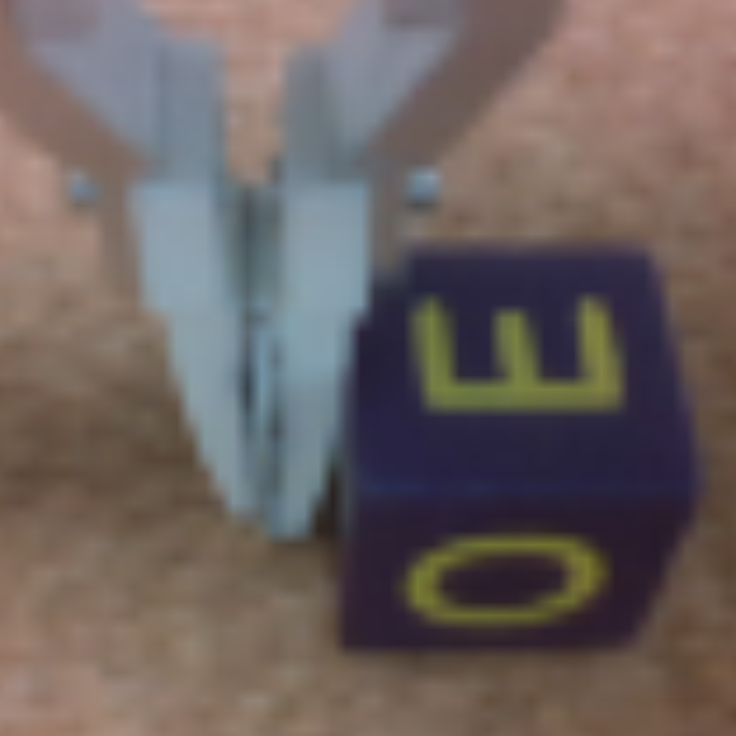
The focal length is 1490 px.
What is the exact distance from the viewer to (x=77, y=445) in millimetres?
189

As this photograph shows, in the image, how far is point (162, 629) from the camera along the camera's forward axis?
0.173m

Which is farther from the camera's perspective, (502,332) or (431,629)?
(502,332)

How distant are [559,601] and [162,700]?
0.046 metres

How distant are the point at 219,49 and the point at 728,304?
3.50 inches

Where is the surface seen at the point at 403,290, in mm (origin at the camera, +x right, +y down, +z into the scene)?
(5, -12, 227)

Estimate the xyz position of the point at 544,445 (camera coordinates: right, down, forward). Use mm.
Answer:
(19, 8, 158)

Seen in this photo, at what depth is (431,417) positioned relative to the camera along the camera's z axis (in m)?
0.213

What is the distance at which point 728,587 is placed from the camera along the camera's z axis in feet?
0.589

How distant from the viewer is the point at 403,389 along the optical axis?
0.713 feet

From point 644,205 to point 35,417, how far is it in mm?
92

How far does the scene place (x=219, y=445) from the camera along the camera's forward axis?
0.227 metres

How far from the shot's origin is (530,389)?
0.197 m

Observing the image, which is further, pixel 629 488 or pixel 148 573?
pixel 148 573

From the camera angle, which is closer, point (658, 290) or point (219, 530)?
point (658, 290)

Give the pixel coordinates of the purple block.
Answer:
(502, 474)

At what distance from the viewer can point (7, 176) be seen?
0.715 feet

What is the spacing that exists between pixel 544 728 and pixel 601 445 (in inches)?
1.48
